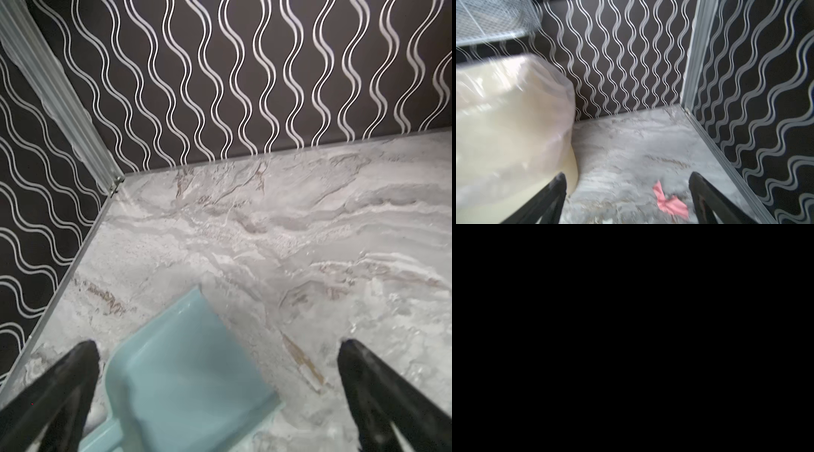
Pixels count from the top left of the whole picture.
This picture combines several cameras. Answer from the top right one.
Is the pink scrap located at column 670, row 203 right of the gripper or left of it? It's right for the pink scrap located at column 670, row 203.
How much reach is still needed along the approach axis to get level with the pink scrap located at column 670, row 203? 8.6 centimetres more.
